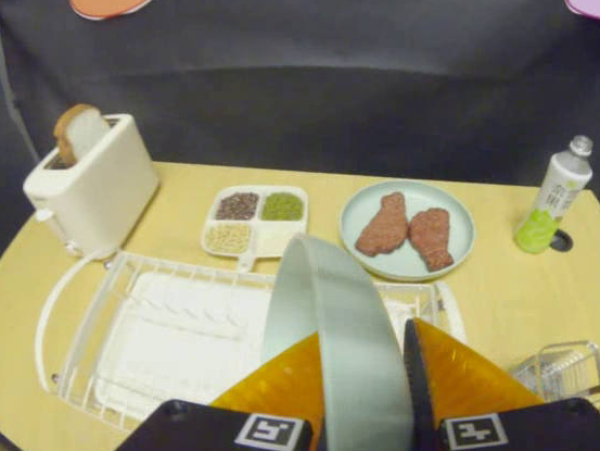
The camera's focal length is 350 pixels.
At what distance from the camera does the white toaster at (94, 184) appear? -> 43.9 cm.
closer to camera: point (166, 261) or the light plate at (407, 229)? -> Point (166, 261).
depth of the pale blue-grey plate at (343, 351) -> 9.6 cm.
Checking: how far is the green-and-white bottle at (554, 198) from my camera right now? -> 36.4 cm.
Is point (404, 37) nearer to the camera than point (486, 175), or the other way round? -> Point (404, 37).
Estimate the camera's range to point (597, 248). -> 42.8 cm.
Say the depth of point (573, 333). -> 33.8 cm.
